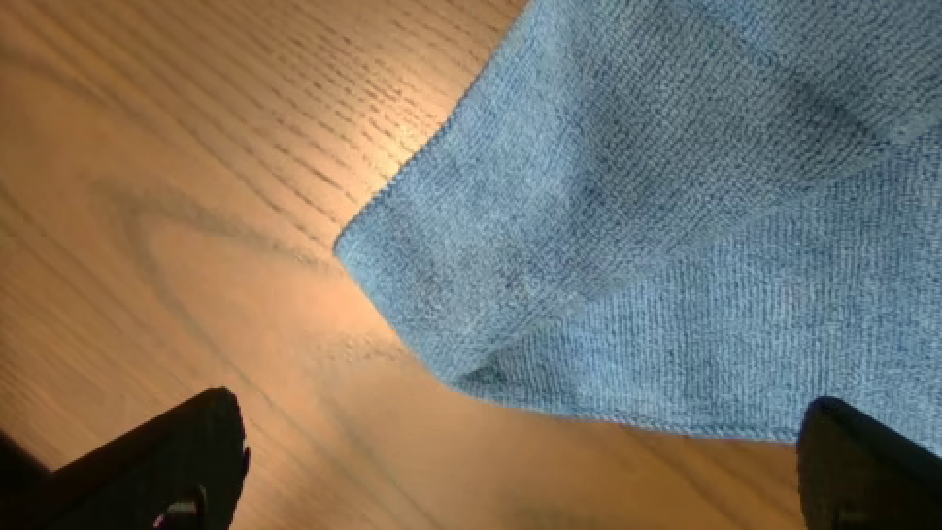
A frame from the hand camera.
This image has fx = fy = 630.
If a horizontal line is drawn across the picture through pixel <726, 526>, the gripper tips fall above it.
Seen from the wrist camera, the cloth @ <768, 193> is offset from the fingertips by 2.4 in to the right.
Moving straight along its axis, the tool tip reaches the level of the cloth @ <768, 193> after 2.8 in.
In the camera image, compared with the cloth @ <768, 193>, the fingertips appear lower.
